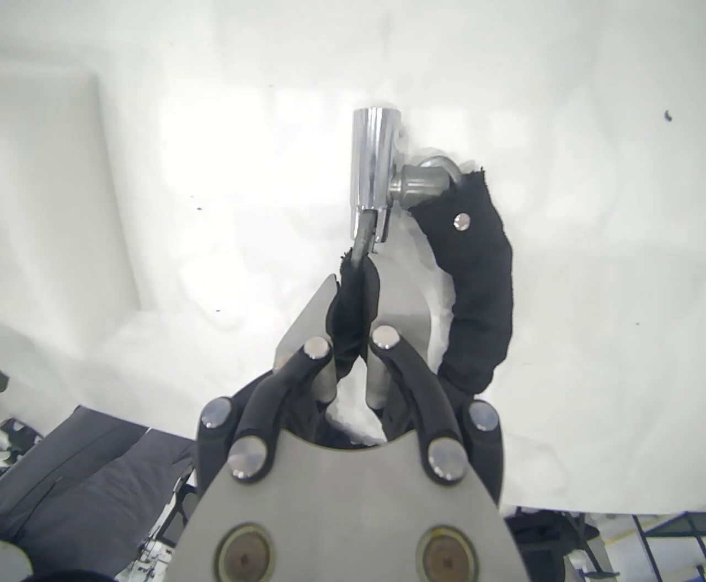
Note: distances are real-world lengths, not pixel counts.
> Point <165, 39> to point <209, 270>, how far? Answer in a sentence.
The 3D distance between point <165, 39> and point <209, 270> comes to 11 cm.
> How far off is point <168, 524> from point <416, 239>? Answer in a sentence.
Between point <416, 239> and point <168, 524>, the distance is 211 cm.
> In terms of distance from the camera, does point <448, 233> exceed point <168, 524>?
no
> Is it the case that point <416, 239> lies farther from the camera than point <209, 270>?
no
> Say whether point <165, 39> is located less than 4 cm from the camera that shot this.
no
